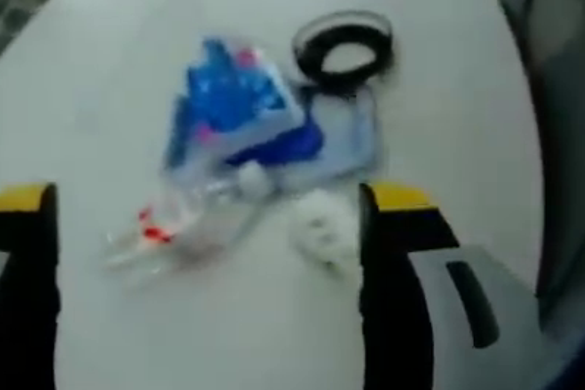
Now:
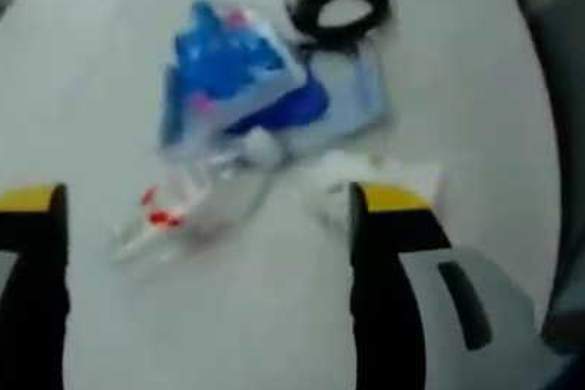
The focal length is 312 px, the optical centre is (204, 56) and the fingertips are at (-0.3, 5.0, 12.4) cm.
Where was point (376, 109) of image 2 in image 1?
[366, 154]
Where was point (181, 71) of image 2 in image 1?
[190, 101]
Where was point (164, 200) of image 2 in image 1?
[159, 218]
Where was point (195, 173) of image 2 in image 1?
[191, 197]
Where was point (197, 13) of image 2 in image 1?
[209, 50]
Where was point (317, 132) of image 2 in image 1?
[309, 170]
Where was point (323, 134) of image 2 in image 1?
[314, 172]
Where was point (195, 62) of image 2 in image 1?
[205, 94]
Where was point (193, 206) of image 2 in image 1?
[185, 226]
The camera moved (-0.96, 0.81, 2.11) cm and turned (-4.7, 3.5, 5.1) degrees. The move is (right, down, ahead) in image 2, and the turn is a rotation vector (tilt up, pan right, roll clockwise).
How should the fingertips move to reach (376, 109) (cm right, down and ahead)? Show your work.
In image 1: (366, 154)
Lens distortion: too large to triangulate
Depth ≈ 21.4 cm
Right of the camera ≈ 13.3 cm
Down from the camera ≈ 4.1 cm
From the fingertips = (right, down, depth) − fingertips = (13.3, 4.1, 21.4) − (-0.3, 5.0, 12.4) = (13.6, -0.9, 9.0) cm
Is that point where the fingertips would close? no
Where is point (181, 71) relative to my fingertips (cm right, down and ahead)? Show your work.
In image 1: (190, 101)
Lens distortion: small
Without the rotation = (190, 101) rotated by (4.7, -3.5, -5.1) degrees = (174, 77)
Parallax in x = 174 − 181 = -7 px, too small to triangulate
Depth ≈ 32.0 cm
Right of the camera = (x − centre x) × depth / focal length = (181 − 204) × 32.0 / 312 = -2.4 cm
Down from the camera = (y − centre y) × depth / focal length = (71 − 56) × 32.0 / 312 = 1.5 cm
From the fingertips = (right, down, depth) − fingertips = (-2.4, 1.5, 32.0) − (-0.3, 5.0, 12.4) = (-2.1, -3.5, 19.6) cm
Is that point where the fingertips would close? no
